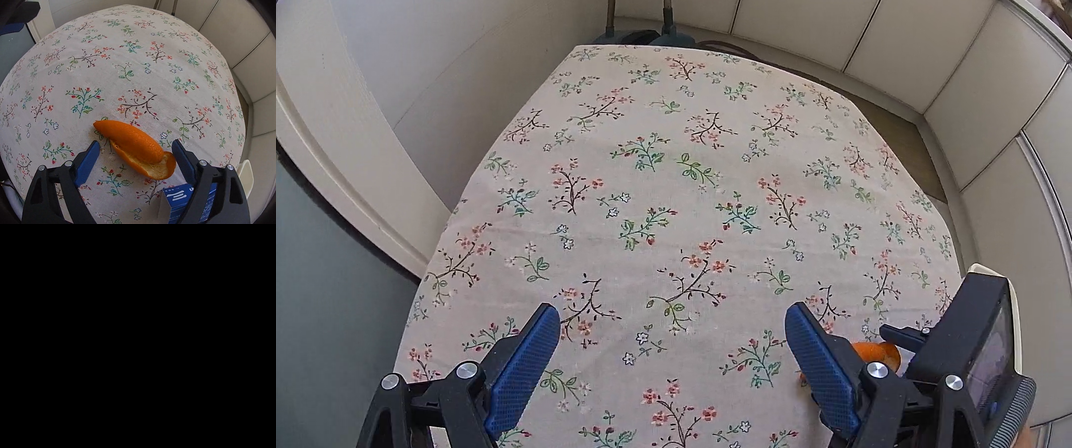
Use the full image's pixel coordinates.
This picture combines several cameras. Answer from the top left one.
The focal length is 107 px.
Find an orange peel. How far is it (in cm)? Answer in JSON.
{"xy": [136, 148], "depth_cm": 10.3}
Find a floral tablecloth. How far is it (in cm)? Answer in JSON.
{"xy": [138, 69], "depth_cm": 15.5}
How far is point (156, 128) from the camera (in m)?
0.13
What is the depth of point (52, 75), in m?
0.13
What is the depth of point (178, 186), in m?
0.11
